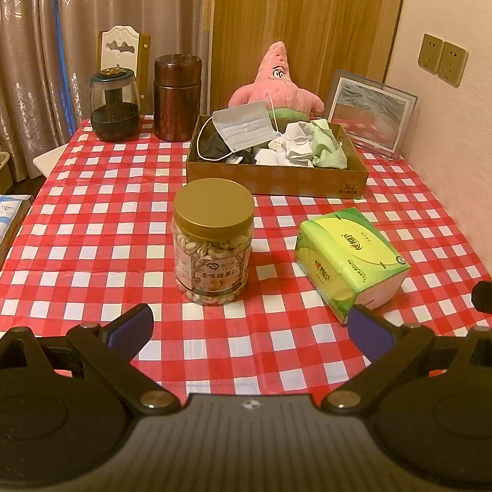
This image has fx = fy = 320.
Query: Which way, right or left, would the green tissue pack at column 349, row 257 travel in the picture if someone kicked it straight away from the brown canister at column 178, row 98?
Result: right
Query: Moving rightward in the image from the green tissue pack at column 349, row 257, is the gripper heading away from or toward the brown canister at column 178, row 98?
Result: away from
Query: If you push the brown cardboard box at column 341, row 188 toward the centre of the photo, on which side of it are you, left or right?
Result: right
